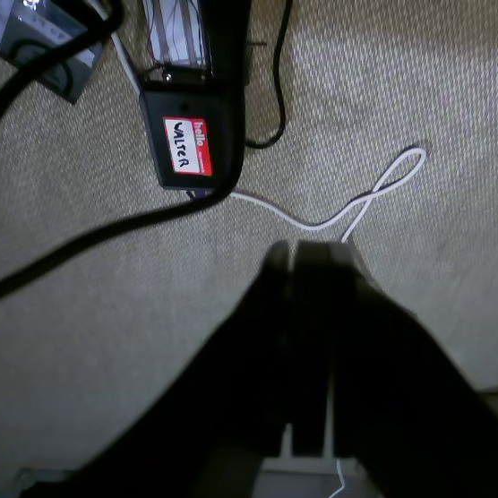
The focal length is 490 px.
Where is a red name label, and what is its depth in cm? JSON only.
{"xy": [190, 145], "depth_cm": 59.7}
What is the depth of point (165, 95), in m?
0.555
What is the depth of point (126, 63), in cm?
60.4
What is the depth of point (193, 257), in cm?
86.1
